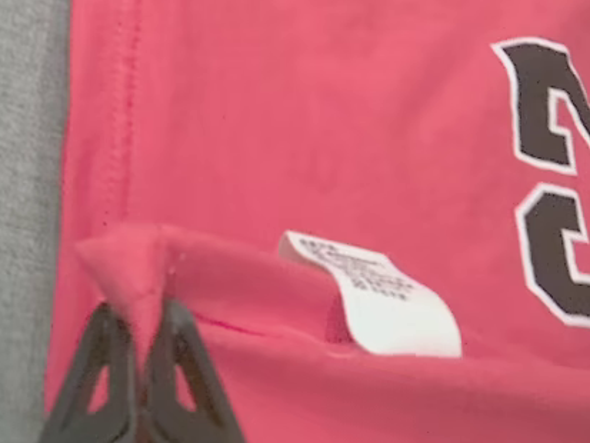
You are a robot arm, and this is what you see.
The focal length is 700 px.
Q1. How far is the surface at [542, 353] from where the picture was taken in centimeters?
A1. The surface at [542, 353] sits about 20 centimeters away.

Q2. Work out which of the surface at [300, 52] and the surface at [179, 213] is closer to the camera.
A2. Going with the surface at [179, 213].

Q3. Estimate depth: the surface at [286, 430]. Answer in centimeters.
A3. Around 13 centimeters.

